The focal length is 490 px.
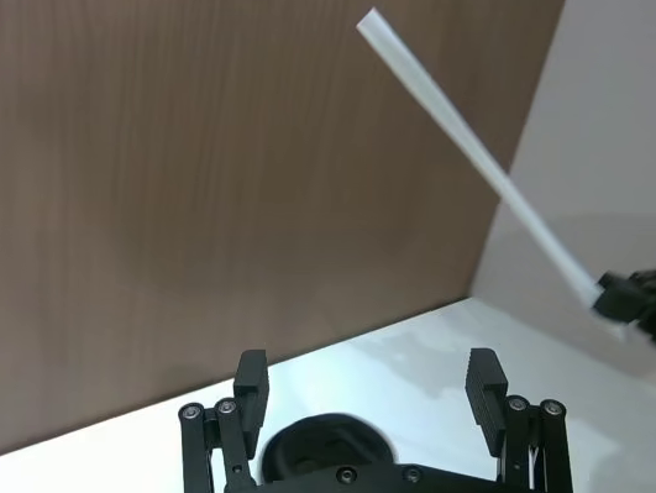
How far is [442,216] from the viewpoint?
701 millimetres

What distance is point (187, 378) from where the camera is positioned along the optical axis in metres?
0.477

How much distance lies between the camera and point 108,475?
0.371 metres

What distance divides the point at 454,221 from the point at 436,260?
0.209 feet

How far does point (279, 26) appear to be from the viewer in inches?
15.79

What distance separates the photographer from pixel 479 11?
57.4 centimetres

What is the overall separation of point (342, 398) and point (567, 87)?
0.559m

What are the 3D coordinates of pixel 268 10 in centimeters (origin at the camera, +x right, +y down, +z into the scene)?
(-4.6, -18.5, 39.0)

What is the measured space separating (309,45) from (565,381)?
0.543 m

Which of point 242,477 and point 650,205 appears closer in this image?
point 242,477

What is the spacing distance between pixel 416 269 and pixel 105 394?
1.456 feet

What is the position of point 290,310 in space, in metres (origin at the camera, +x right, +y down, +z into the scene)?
(-0.041, 0.073, 0.549)

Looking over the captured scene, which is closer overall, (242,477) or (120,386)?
(242,477)

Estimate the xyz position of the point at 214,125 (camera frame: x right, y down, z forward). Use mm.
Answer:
(-90, -96, 395)

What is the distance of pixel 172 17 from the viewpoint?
34.1 cm

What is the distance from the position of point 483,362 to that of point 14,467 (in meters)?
0.369

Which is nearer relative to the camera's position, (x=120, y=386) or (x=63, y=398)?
(x=63, y=398)

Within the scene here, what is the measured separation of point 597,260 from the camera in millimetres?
710

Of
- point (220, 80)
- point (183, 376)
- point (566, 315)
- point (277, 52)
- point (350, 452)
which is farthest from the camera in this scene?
point (566, 315)

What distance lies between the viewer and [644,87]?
25.21 inches

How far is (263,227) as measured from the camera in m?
0.473

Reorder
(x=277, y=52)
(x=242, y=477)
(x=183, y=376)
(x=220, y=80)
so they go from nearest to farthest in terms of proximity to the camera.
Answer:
(x=242, y=477) < (x=220, y=80) < (x=277, y=52) < (x=183, y=376)

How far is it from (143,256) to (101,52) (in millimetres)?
151
